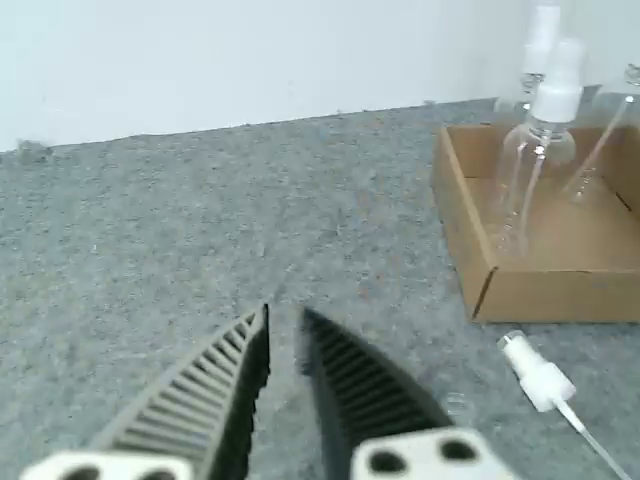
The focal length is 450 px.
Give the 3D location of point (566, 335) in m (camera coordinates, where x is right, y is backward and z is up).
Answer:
(0.152, -0.278, -0.056)

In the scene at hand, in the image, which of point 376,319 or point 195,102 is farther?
point 195,102

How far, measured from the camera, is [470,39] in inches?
20.48

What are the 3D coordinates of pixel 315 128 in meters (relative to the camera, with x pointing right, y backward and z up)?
(-0.003, -0.489, 0.125)

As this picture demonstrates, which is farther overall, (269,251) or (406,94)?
(406,94)

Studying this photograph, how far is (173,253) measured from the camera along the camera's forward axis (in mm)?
353

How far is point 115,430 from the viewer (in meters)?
0.081

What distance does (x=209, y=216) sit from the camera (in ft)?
1.268

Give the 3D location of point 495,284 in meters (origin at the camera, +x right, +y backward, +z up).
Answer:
(0.104, -0.265, -0.024)

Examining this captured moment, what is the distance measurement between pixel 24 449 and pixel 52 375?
0.047m

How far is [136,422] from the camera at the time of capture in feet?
0.272

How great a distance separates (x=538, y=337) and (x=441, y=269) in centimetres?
7.9

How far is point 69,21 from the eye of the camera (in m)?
0.429

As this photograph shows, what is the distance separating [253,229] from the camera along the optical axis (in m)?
0.371

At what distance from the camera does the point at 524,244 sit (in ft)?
1.180

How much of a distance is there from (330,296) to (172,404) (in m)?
0.228

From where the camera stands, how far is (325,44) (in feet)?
1.624

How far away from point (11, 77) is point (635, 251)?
59.3cm

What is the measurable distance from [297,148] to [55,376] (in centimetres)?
29.2

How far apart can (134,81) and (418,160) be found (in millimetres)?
310

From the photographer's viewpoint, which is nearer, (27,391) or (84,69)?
(27,391)
